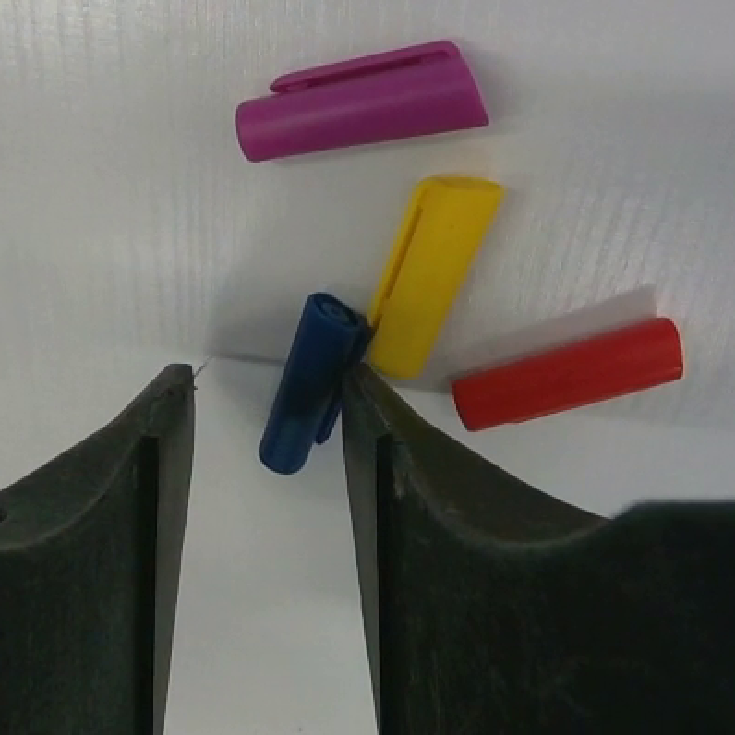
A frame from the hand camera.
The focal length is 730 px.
### Working rightmost-first in the camera view, which should be grasped before the other, the red cap at pixel [636, 357] or the magenta cap at pixel [418, 89]?
The red cap.

### Along the image's horizontal, which way should someone push the yellow cap at pixel [451, 209] to move it toward the blue cap at pixel [331, 337], right or left?
Left.

### In standard image coordinates, where y grows downward, which of the yellow cap at pixel [451, 209] or the red cap at pixel [636, 357] has the larger y value?
The red cap.

### Zoomed in at the bottom of this image and scrolling up, which of the red cap at pixel [636, 357] or the yellow cap at pixel [451, 209] comes into view first?
The red cap.

### To slide the magenta cap at pixel [418, 89] until it touches the red cap at pixel [636, 357], which way, right or left, must the magenta cap at pixel [418, 89] be pushed as seen in the image?
Right.

